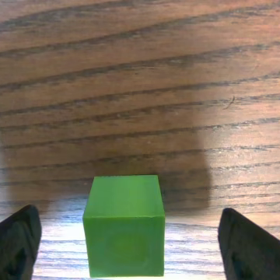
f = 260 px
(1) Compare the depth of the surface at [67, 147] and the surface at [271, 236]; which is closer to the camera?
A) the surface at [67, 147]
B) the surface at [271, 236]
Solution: B) the surface at [271, 236]
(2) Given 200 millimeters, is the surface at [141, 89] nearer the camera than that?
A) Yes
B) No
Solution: A) Yes
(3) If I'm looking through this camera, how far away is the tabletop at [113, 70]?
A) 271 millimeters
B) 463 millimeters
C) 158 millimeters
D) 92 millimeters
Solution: D) 92 millimeters
